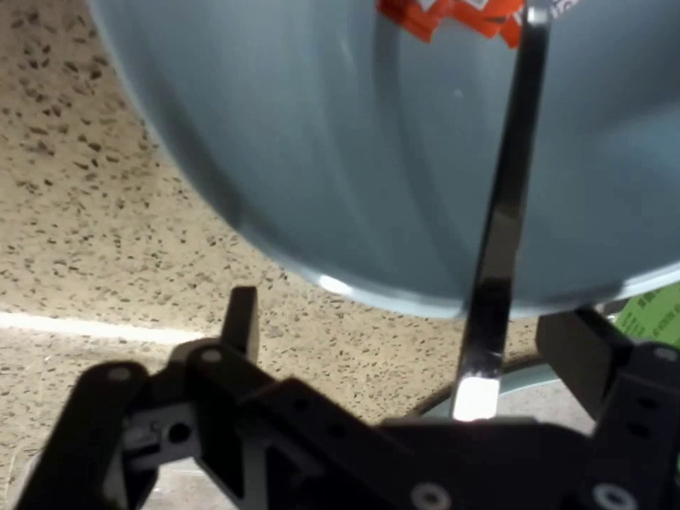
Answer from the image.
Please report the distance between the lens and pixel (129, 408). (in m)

0.094 meters

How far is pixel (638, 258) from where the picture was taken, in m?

0.154 meters

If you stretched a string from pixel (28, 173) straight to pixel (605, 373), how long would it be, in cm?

18.7 centimeters

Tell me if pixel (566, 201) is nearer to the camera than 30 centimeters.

yes

